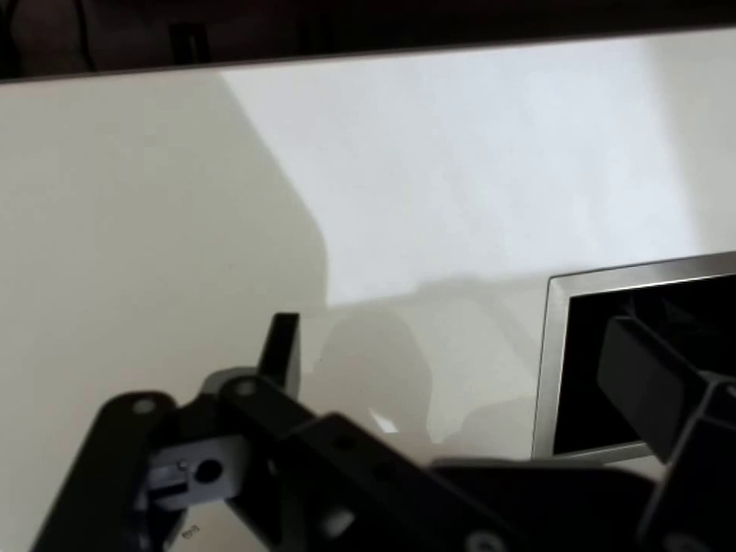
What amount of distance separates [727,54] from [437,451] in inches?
13.49

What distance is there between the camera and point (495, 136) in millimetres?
354

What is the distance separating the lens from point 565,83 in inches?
13.73

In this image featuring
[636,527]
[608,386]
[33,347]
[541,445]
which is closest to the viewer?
[636,527]

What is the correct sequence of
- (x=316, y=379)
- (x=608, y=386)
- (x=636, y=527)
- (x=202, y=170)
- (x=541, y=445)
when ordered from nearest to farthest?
(x=636, y=527) → (x=608, y=386) → (x=202, y=170) → (x=316, y=379) → (x=541, y=445)

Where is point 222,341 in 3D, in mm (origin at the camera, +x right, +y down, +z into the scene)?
(-98, 44, 376)

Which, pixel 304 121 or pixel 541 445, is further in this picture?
pixel 541 445

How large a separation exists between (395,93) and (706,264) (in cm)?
27.5

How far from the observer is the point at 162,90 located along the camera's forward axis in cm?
30.2

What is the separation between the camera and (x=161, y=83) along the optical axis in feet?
0.987

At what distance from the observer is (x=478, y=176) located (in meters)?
0.363

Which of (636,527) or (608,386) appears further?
(608,386)

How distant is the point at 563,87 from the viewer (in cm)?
34.9

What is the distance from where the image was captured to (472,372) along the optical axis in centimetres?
43.2

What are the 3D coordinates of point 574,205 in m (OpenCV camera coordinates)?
(0.139, -0.048, 0.387)

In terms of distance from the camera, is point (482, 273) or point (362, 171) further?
point (482, 273)

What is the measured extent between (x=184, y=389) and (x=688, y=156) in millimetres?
378

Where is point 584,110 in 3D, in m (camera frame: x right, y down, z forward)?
(0.135, -0.104, 0.359)

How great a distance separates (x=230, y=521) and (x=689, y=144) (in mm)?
431

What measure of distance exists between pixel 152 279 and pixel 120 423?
0.263 m

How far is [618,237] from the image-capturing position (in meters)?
0.405

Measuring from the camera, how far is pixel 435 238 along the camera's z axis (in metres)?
0.376

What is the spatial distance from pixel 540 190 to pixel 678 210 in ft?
0.356
